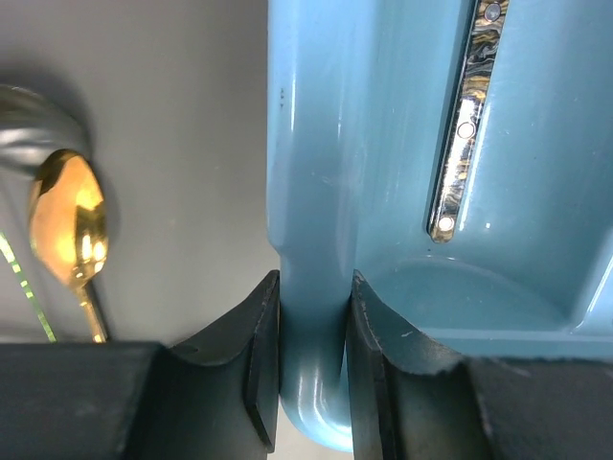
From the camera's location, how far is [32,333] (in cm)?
23.6

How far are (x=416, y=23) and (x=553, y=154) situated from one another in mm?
86

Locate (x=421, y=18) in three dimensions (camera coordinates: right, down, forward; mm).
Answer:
(45, -86, 150)

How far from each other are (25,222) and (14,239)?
0.044 ft

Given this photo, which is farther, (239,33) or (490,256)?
(490,256)

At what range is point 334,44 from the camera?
7.8cm

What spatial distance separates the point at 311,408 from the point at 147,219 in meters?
0.134

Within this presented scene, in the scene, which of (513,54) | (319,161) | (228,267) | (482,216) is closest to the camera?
(319,161)

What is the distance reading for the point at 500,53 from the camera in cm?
15.8

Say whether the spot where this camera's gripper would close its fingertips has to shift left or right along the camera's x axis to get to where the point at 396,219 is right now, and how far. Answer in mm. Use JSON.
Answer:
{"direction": "right", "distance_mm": 41}

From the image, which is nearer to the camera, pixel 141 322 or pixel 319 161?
pixel 319 161

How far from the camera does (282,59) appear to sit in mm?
81

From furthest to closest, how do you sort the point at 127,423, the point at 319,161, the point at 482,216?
the point at 482,216
the point at 319,161
the point at 127,423

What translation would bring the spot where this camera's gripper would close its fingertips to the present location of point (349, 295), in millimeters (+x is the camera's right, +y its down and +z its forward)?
(10, 0, -36)

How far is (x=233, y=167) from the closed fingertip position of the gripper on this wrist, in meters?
0.076

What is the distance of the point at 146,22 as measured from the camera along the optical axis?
0.524 feet

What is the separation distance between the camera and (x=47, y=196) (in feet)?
0.604

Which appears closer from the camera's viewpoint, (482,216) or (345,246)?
(345,246)

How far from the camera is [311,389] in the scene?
0.402ft

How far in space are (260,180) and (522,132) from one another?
0.127m

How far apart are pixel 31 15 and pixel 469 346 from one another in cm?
23.4

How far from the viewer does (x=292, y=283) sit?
4.21 inches

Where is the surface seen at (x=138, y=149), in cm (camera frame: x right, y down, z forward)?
(-8.6, -4.0, 18.5)

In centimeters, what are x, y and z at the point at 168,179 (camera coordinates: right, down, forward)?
(-7.4, -2.6, 19.2)

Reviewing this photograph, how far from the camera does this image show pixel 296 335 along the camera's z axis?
0.115m

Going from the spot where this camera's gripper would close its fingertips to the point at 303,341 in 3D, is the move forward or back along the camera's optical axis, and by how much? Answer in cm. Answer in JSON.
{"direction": "back", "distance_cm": 3.4}

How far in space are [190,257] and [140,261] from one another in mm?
29
